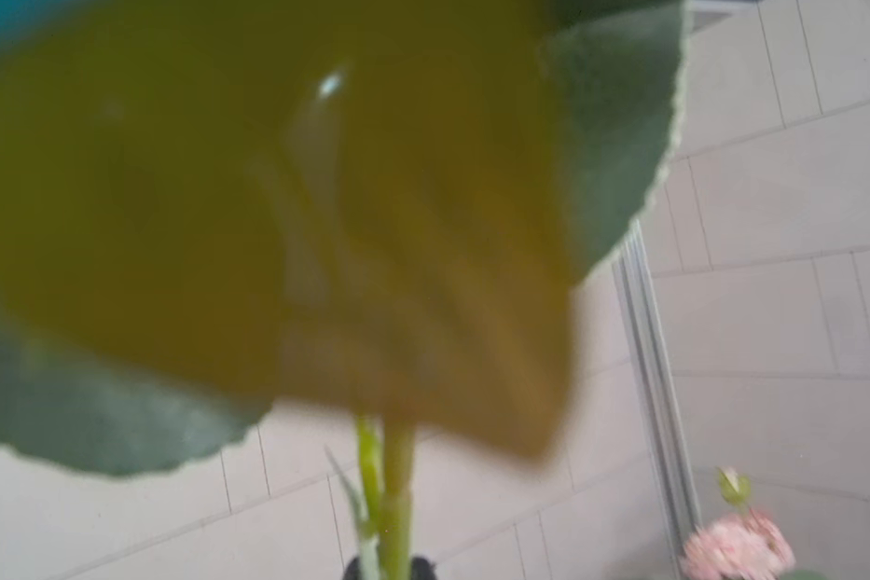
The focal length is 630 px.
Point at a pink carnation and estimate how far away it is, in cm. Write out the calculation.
Pixel: (736, 548)
Endpoints: (688, 541), (793, 556)
Apparent size = √((793 − 688)² + (556 − 541)²) = 106 px
True size ≈ 9.1 cm
Distance from the camera = focal length × true size ÷ apparent size = 630 × 9.1 ÷ 106 = 54.1 cm
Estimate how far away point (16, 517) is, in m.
0.49
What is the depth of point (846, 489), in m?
0.67
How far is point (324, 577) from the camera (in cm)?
58.9
